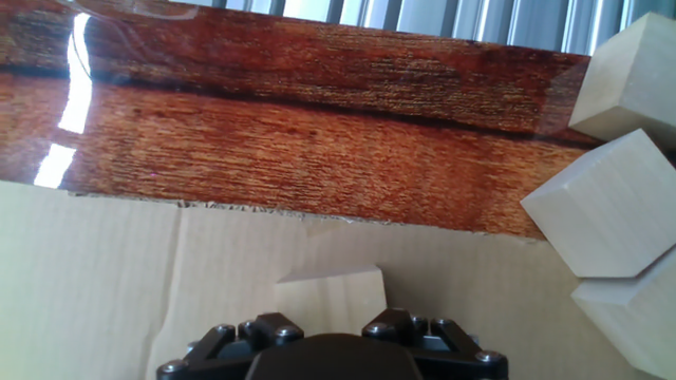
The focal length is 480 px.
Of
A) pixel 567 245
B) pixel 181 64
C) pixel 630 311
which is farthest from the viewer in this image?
pixel 181 64

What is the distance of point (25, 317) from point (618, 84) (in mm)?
391

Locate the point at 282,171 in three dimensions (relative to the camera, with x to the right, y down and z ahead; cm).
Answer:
(-4.0, -1.0, 32.4)

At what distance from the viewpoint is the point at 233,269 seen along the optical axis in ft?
1.02

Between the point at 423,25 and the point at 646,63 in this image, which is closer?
the point at 646,63

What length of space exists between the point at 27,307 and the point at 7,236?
48 mm

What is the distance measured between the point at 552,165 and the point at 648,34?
9.6cm

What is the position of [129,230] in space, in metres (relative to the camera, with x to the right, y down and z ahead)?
(-0.138, 0.029, 0.313)

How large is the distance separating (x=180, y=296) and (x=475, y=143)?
0.22m

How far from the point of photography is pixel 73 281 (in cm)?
30.8

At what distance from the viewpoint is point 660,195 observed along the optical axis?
266 mm

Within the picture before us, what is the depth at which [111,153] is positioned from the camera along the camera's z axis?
32.2cm

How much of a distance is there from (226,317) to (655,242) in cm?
25.5

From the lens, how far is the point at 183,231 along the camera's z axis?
12.36 inches

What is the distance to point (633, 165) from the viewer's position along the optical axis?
268 millimetres

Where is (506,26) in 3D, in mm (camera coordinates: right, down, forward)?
(116, -112, 338)

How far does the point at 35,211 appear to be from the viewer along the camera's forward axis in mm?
312

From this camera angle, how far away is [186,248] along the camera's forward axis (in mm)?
313

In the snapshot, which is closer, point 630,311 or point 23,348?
point 630,311

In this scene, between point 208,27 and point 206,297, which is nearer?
point 206,297

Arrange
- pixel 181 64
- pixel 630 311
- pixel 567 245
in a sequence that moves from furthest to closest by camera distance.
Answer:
pixel 181 64 → pixel 567 245 → pixel 630 311

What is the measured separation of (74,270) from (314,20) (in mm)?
230

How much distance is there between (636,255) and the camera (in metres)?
0.26
